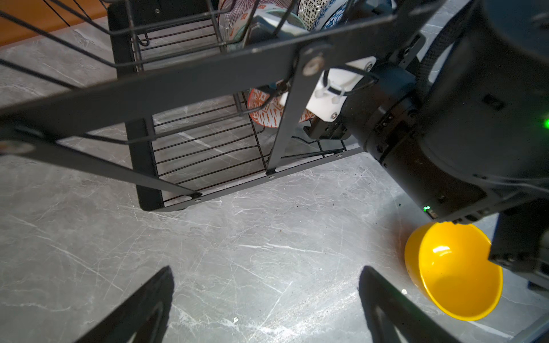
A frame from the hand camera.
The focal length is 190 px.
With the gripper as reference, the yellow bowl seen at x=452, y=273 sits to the right.
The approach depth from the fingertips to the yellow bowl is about 12 cm.
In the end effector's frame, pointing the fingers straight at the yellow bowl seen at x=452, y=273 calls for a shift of 27 cm to the right and 16 cm down.
